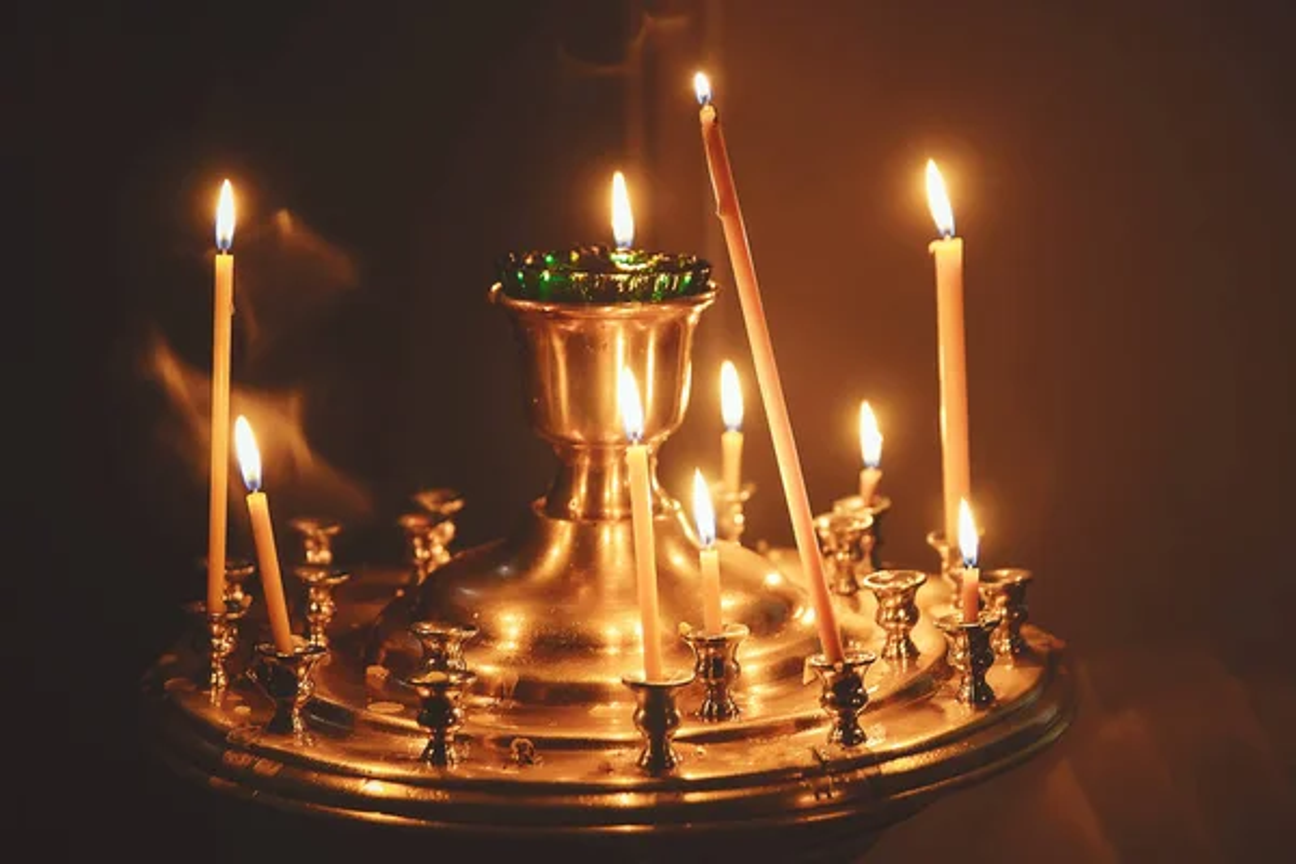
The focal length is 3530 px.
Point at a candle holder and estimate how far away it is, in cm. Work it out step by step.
Location: (657, 718)
Endpoints: (657, 681), (657, 774)
Apparent size = 774 - 681 = 93 px
True size: about 2.9 cm
Depth = focal length * true size / apparent size = 3530 * 2.9 / 93 = 110.1 cm
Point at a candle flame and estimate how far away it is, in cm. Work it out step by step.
Location: (621, 212)
Endpoints: (618, 171), (625, 247)
Apparent size = sqrt((625 - 618)^2 + (247 - 171)^2) = 76 px
True size: about 2.7 cm
Depth = focal length * true size / apparent size = 3530 * 2.7 / 76 = 125.4 cm
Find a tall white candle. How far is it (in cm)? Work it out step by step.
Location: (767, 372)
Endpoints: (698, 74), (837, 662)
Apparent size = sqrt((837 - 698)^2 + (662 - 74)^2) = 604 px
True size: about 19.5 cm
Depth = focal length * true size / apparent size = 3530 * 19.5 / 604 = 114.0 cm
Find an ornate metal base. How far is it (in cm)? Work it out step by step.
Location: (608, 748)
Endpoints: (160, 748), (1068, 722)
Apparent size = sqrt((1068 - 160)^2 + (748 - 722)^2) = 908 px
True size: about 29.1 cm
Depth = focal length * true size / apparent size = 3530 * 29.1 / 908 = 113.1 cm
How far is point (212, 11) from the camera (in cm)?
139.9
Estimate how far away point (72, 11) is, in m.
1.374
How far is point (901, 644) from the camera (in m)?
1.223
